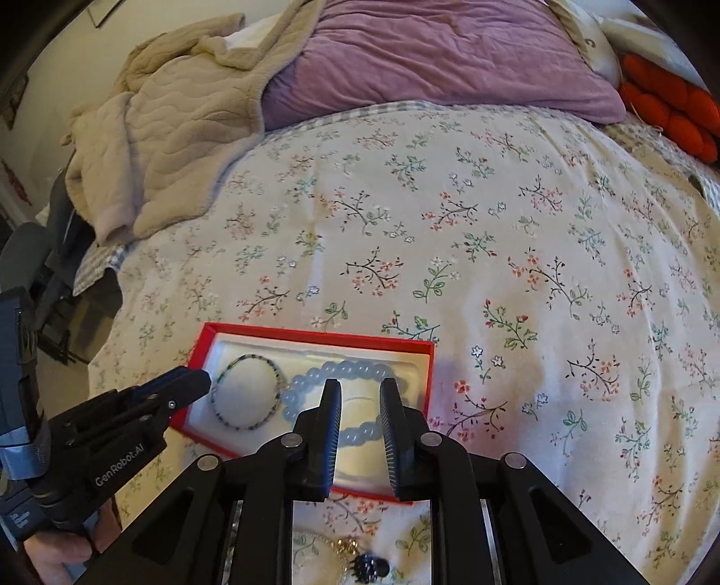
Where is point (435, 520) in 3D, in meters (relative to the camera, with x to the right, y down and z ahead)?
(0.017, 0.048, 0.051)

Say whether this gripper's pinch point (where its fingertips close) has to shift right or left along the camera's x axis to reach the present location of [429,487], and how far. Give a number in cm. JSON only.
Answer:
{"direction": "right", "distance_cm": 1.8}

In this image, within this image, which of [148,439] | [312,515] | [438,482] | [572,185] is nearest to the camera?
[438,482]

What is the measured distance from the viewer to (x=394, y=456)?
75mm

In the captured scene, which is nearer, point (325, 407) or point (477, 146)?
point (325, 407)

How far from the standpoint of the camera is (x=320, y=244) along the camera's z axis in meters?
0.284

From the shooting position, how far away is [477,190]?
0.868ft

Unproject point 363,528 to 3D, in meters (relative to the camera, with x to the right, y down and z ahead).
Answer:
(0.002, 0.148, 0.152)

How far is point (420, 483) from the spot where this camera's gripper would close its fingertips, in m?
0.066

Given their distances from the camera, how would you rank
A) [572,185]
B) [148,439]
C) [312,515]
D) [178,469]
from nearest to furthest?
[148,439] < [312,515] < [178,469] < [572,185]

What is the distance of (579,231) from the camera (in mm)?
212

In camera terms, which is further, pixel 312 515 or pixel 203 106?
pixel 203 106

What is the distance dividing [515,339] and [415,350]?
0.301 ft

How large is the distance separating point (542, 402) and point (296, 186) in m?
0.344

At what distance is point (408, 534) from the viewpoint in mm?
143

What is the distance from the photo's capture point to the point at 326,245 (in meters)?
0.282

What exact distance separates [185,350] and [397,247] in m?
0.252

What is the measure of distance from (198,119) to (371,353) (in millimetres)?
576

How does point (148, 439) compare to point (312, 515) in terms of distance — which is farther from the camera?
point (312, 515)

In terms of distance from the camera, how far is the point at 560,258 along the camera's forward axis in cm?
20.8

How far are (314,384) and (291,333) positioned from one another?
0.037 meters

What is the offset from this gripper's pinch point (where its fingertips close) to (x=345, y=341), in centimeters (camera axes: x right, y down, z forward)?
(-1.1, -2.1, 4.5)

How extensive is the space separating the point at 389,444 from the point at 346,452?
0.080m

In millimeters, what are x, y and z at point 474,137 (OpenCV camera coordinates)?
(145, -228, 279)

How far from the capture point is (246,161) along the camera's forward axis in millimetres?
385

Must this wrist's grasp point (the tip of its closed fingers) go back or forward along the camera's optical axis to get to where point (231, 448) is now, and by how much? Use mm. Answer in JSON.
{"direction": "forward", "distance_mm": 33}

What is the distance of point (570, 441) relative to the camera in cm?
13.9
